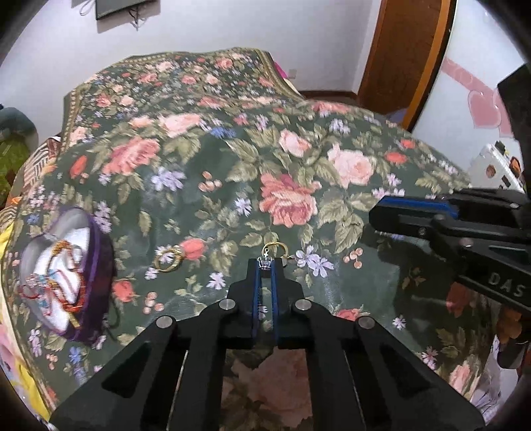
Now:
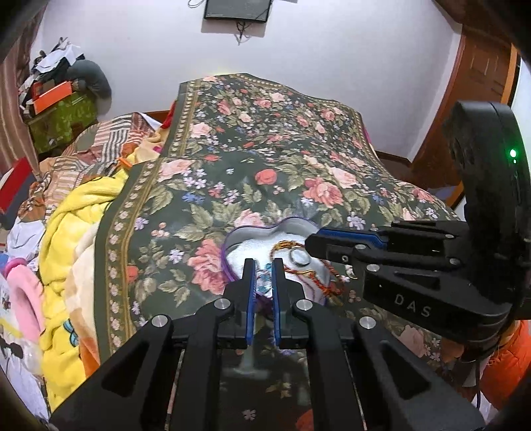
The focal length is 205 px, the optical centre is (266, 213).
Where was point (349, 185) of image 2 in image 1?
[184, 130]
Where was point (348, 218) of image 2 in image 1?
[154, 178]
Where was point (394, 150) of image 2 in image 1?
[336, 85]
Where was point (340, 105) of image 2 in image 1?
[242, 50]
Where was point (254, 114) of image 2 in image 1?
[137, 93]
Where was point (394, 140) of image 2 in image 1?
[332, 75]
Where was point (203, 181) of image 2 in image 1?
[42, 197]
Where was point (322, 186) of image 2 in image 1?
[132, 149]
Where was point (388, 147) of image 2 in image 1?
[328, 84]
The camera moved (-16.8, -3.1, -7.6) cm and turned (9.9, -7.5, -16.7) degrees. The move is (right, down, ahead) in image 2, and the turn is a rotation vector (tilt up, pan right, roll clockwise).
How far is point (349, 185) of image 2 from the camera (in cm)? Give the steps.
Match in image 1: (184, 130)
Lens distortion: too large to triangulate
Depth ≈ 30.0 cm
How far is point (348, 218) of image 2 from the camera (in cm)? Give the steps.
Match in image 1: (154, 178)
Lens distortion: too large to triangulate
Depth ≈ 24.2 cm
